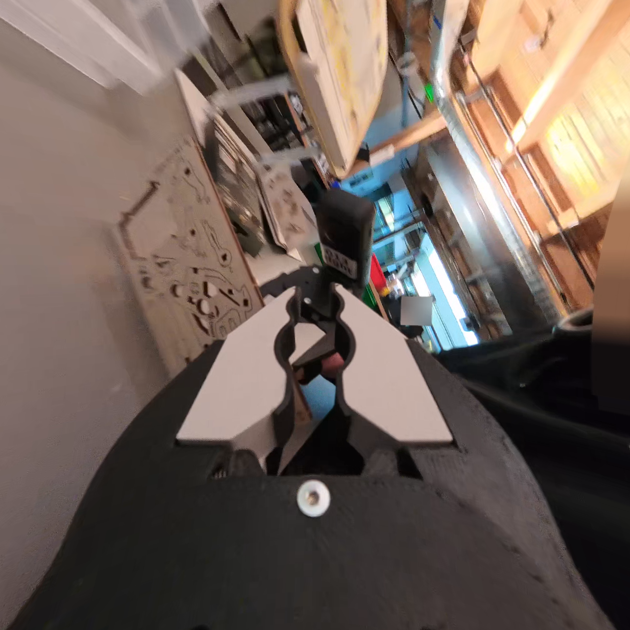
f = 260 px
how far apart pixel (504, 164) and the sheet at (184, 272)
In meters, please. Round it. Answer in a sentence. The distance separating pixel (504, 164) and the sheet at (184, 272) is roughly 5.17 meters.
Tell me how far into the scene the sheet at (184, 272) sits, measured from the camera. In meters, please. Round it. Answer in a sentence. The camera is separated from the sheet at (184, 272) by 0.16 meters.
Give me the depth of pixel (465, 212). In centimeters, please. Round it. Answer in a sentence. In camera coordinates, pixel (465, 212) has a depth of 431 centimeters.
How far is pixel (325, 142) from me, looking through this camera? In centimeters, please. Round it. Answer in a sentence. The z-distance from the camera to pixel (325, 142) is 46 centimeters.
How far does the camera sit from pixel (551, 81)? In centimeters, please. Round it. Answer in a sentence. Along the camera's viewing axis, pixel (551, 81) is 261 centimeters out.
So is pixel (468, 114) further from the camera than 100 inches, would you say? yes
